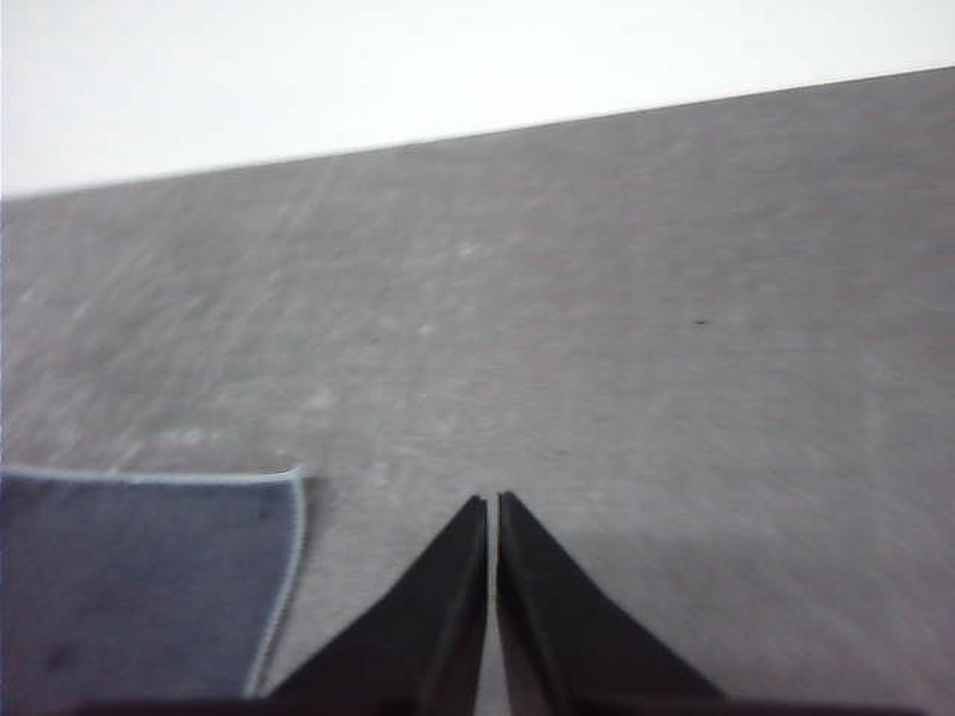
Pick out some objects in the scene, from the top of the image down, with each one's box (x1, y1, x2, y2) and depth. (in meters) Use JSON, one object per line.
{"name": "dark gray cloth", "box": [3, 69, 955, 715], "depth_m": 0.417}
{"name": "dark gray cloth", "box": [0, 470, 301, 716], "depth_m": 0.383}

